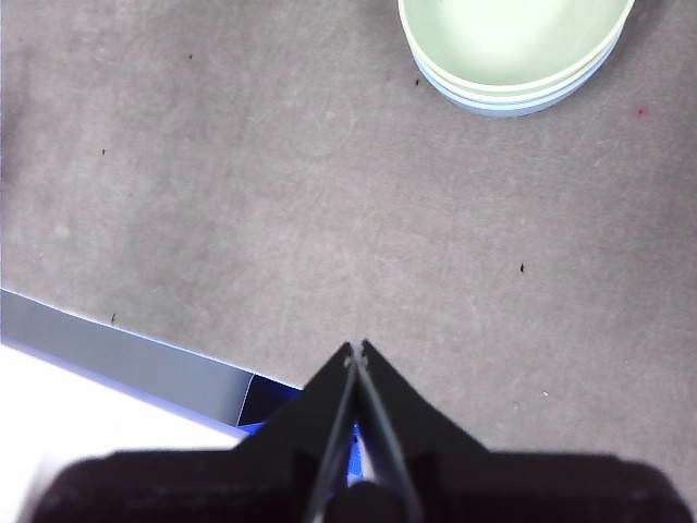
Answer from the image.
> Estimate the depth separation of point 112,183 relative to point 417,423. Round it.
about 37 centimeters
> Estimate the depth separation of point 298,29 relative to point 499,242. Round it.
about 7 centimeters
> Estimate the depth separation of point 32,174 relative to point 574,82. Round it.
about 18 centimeters
